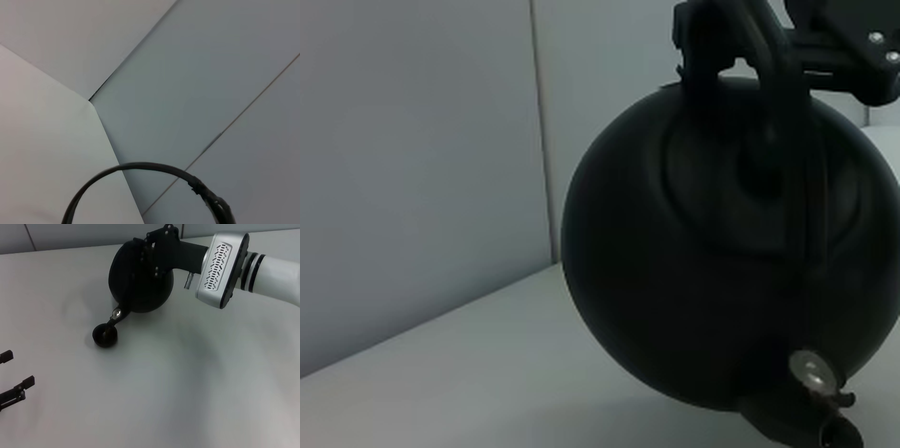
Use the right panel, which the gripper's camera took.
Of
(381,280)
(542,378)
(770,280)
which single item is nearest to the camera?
(770,280)

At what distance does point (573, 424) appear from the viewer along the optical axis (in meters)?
0.493

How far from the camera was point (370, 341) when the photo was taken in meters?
0.604

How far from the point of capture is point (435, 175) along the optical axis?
2.032 ft

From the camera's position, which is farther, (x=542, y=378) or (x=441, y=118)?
(x=441, y=118)

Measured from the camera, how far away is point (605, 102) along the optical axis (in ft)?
2.352

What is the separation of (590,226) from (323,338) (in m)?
0.239

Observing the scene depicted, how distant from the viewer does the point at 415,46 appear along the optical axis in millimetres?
596

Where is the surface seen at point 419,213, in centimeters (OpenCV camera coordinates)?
(-9.4, -0.6, 61.5)

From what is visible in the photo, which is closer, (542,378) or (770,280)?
(770,280)

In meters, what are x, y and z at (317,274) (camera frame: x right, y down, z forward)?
(-0.136, 0.025, 0.571)

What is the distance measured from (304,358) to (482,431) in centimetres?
12.6

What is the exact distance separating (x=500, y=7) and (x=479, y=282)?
0.503 feet

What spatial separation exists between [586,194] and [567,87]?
11.91 inches

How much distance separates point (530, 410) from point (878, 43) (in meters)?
0.225

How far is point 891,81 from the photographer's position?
0.389 metres

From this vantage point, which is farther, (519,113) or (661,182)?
(519,113)

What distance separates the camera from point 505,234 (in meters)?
0.667

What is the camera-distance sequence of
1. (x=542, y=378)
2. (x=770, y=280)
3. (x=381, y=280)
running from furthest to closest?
1. (x=381, y=280)
2. (x=542, y=378)
3. (x=770, y=280)

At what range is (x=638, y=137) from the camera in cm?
38.4

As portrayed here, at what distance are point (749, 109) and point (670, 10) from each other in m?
0.387

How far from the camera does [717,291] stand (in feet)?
1.200

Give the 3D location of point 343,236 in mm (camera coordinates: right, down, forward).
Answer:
(-126, 6, 579)
